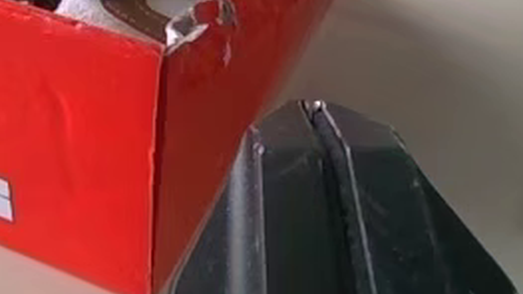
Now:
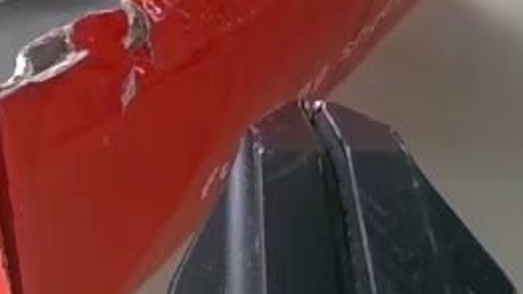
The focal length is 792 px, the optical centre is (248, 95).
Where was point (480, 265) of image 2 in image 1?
on the gripper
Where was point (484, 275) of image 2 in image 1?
on the gripper
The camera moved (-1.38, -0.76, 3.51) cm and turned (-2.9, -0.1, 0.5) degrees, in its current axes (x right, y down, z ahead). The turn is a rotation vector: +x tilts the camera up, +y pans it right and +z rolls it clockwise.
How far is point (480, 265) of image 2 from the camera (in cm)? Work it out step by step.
Match in image 1: it moves with the camera, so can't triangulate
Depth ~ 6.6 cm
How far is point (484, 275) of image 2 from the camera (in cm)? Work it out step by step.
Match in image 1: it moves with the camera, so can't triangulate
Depth ~ 6.5 cm
